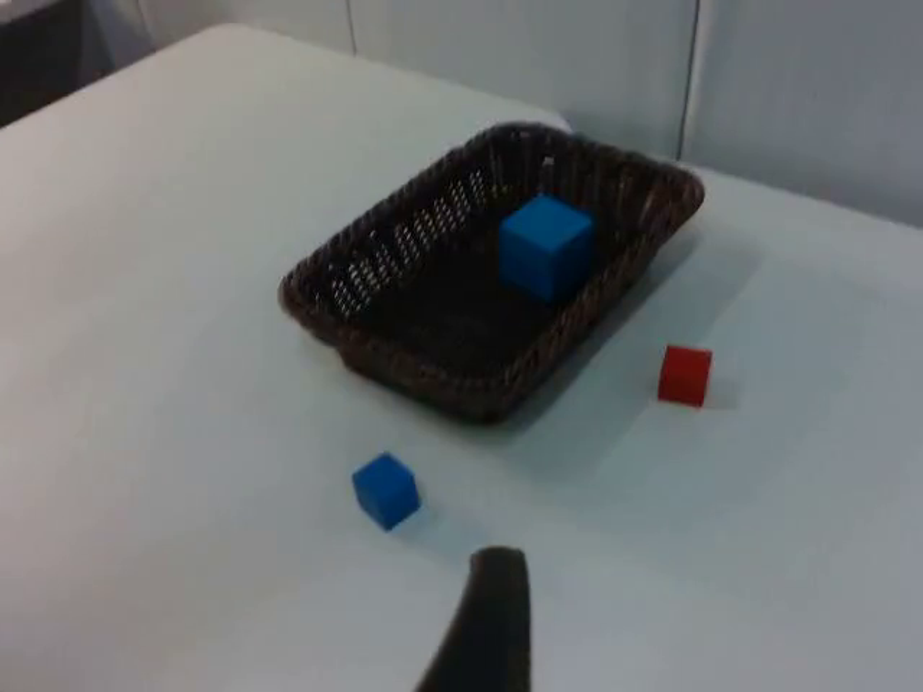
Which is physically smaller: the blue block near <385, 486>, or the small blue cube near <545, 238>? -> the blue block
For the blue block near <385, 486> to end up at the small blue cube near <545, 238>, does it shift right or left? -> right
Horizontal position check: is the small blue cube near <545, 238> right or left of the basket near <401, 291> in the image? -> right
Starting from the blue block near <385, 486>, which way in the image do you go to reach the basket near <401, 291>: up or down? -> up
